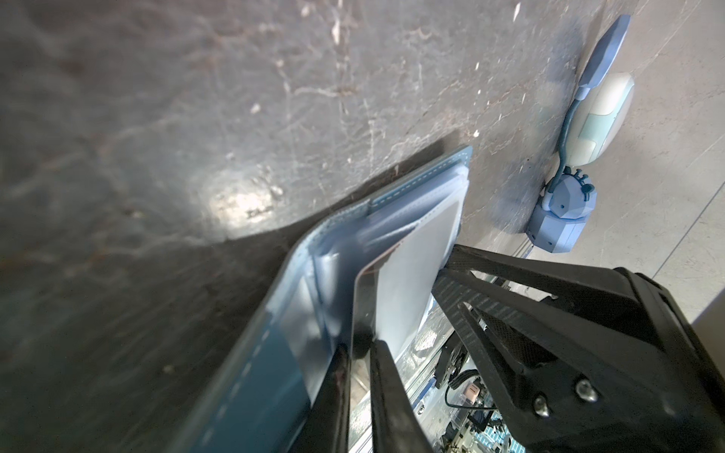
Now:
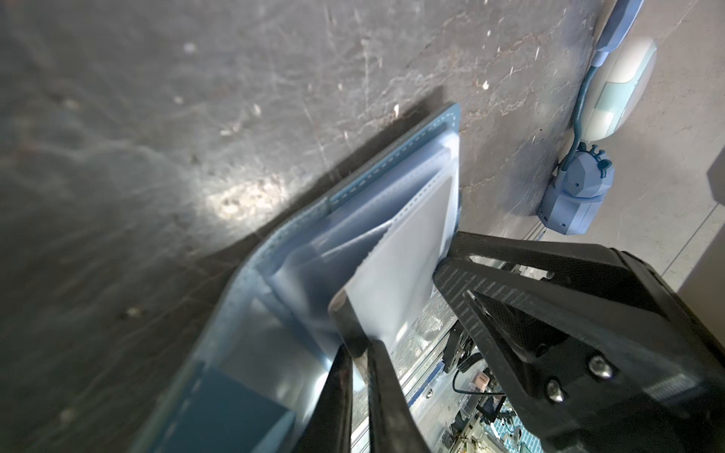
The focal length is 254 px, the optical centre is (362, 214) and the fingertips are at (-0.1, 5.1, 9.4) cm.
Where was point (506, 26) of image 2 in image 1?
[495, 83]
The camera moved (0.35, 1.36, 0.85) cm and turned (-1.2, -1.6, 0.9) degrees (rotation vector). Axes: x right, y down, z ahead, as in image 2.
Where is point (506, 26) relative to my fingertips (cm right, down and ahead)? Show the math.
In image 1: (495, 83)
Lens distortion: small
Corrected for the turn = (495, 83) rotated by (1.2, 1.6, -0.9) degrees = (504, 72)
Shift in y = 72 − 26 = 46 px
Pixels from centre = 72 − 214 = -142 px
Depth = (focal length × move down − pixels from centre × move ahead) / shift = (254 × 1.36 − (-142) × 0.85) / 46 = (345.44 − (-120.7)) / 46 = 466.14 / 46 = 10.1 cm
Right of the camera ≈ 5.8 cm
Down from the camera ≈ -7.0 cm
Offset = (right, down, depth) − fingertips = (5.8, -7.0, 10.1) − (-0.1, 5.1, 9.4) = (5.9, -12.1, 0.7) cm
Would closing now pinch that exact spot? no
